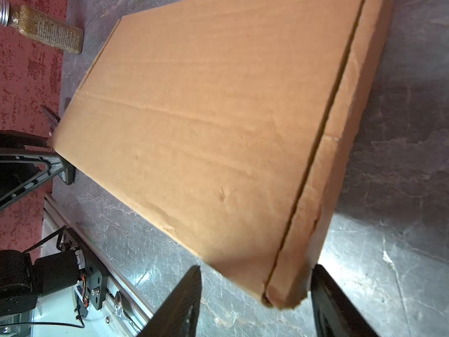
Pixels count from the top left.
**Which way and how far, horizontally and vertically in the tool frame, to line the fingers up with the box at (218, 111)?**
The gripper should go 0.017 metres left and 0.060 metres up.

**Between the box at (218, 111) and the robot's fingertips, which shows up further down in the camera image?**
The robot's fingertips are further down in the camera image.

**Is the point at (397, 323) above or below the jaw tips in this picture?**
In the picture, the point at (397, 323) is below the jaw tips.

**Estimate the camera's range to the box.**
The depth is 0.110 metres.

